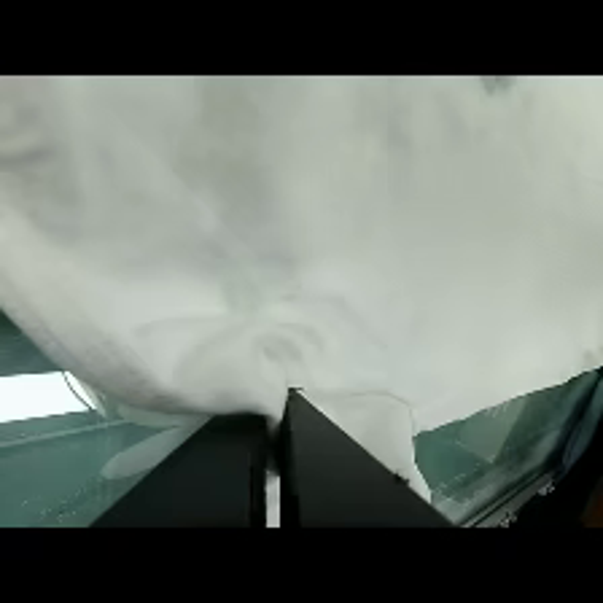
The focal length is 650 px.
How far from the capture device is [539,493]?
0.739 metres

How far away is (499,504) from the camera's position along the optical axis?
0.645 metres

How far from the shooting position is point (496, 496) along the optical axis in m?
0.623

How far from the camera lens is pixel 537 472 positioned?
2.349 feet

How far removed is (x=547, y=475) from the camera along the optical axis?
2.494 feet
